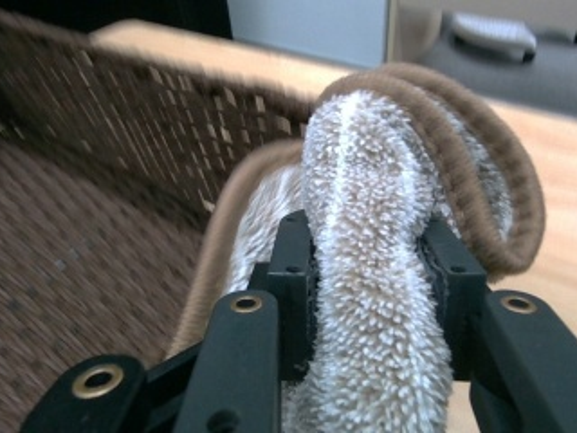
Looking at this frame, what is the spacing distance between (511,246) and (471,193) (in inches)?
1.04

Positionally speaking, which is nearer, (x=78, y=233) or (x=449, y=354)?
(x=449, y=354)

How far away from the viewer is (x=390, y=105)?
0.303 ft

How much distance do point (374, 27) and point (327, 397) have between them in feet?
5.188

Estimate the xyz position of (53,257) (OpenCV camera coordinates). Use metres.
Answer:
(-0.162, 0.028, 0.285)

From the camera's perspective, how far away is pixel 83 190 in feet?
1.084

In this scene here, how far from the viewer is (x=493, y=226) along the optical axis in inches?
3.87

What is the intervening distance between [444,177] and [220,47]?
20.21 inches

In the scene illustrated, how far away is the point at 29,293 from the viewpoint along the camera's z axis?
26.7cm

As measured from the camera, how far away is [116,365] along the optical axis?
0.063 meters

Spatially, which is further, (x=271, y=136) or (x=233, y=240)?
(x=271, y=136)

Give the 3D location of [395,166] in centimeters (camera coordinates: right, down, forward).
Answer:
(2.5, -1.1, 8.8)

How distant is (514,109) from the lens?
1.219ft

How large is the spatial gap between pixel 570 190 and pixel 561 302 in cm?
11.0

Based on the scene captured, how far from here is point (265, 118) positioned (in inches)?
7.44

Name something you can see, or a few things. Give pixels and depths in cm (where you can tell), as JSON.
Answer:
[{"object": "cloth", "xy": [366, 163], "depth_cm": 8.9}, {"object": "basket wall", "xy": [123, 109]}]

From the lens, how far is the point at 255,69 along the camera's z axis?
0.483 m

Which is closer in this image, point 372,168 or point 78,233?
point 372,168
